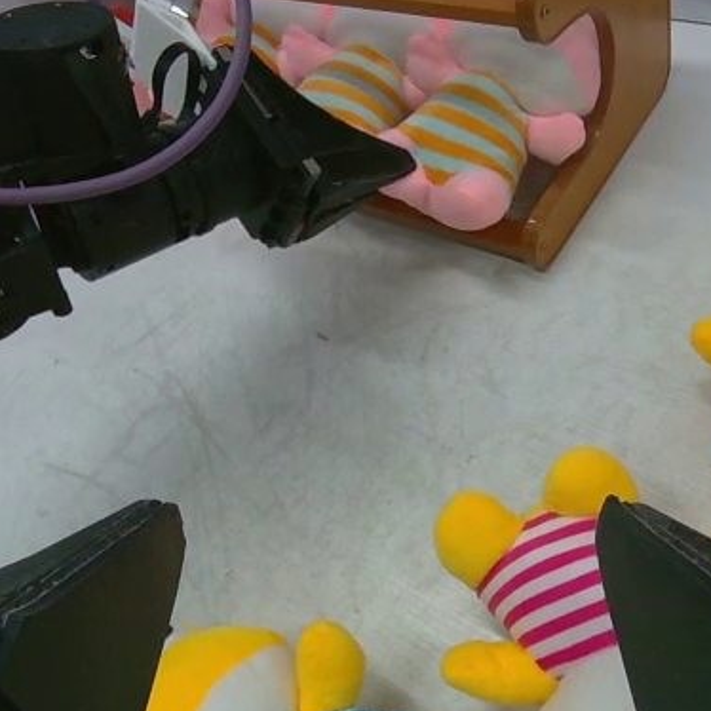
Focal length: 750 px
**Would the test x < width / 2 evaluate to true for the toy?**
no

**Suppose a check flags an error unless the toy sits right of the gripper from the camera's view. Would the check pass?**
yes

